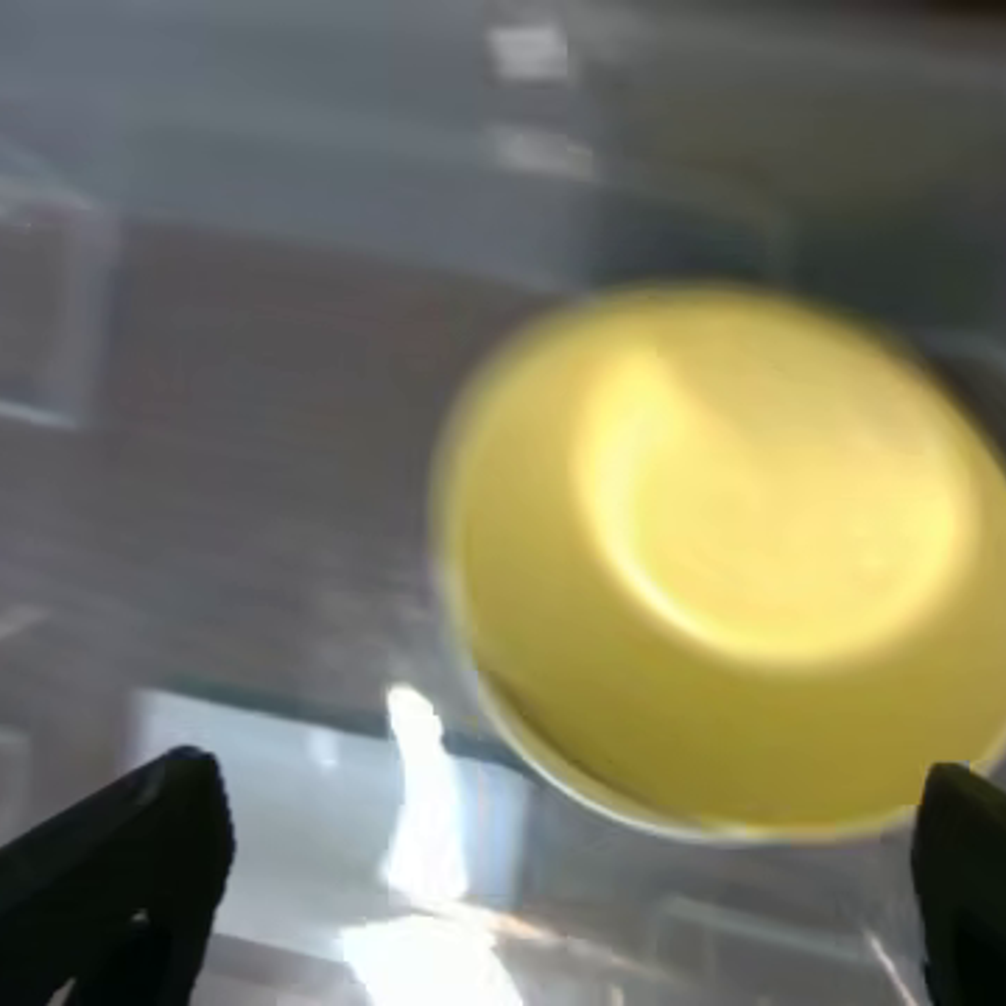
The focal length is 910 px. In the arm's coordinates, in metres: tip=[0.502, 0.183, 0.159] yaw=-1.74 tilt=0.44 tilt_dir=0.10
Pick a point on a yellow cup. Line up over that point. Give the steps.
Yellow cup: pixel (739, 540)
Spot straight below the gripper: (620, 655)
Offset right in the picture ≈ 0.025 m
Offset up in the picture ≈ 0.026 m
Picture right, in the arm's axes = (cos(yaw), sin(yaw)) = (cos(-1.74), sin(-1.74)) = (-0.168, -0.986)
Picture up, in the arm's axes = (-sin(yaw), cos(yaw)) = (0.986, -0.168)
Move = offset right × picture right + offset up × picture up = 0.025 × (-0.168, -0.986) + 0.026 × (0.986, -0.168) = (0.021, -0.029) m
New position = tip + move = (0.502, 0.183) + (0.021, -0.029) = (0.523, 0.154) m
Length of the move = √(0.021² + (-0.029)²) = 0.036 m
Lined up already (within 0.02 m)? 0.036 ≥ 0.02, so no
